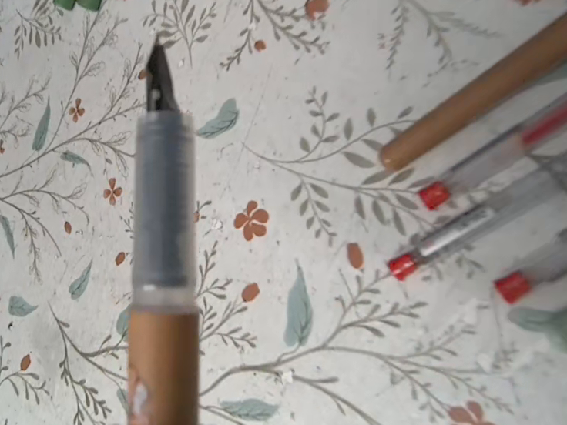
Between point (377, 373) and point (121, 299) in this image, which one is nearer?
point (377, 373)

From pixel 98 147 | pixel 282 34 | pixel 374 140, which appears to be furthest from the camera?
pixel 98 147

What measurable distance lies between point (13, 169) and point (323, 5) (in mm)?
234

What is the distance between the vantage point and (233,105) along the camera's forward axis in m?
0.246

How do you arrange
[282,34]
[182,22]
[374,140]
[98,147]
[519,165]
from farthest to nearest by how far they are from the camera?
[98,147]
[182,22]
[282,34]
[374,140]
[519,165]

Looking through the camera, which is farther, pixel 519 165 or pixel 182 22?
pixel 182 22

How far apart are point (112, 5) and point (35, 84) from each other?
8.3 cm

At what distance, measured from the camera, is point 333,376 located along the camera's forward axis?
0.698 ft

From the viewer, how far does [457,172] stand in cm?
19.4

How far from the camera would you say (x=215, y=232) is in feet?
0.802

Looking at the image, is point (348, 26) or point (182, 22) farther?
point (182, 22)

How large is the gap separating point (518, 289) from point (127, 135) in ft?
0.639

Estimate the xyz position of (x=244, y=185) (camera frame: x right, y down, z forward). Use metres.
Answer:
(-0.020, -0.012, 0.239)

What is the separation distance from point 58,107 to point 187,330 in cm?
27.9

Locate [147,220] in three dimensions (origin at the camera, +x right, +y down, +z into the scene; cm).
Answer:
(-2.1, 0.1, 7.8)

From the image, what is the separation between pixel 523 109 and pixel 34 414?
287 millimetres

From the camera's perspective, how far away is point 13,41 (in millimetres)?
345

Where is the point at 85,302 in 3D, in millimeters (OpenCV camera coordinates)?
(-113, 48, 282)

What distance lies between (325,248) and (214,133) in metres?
0.076

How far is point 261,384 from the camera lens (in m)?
0.227

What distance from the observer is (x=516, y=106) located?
19.2cm

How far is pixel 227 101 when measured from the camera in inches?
9.74

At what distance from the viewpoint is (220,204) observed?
245 mm
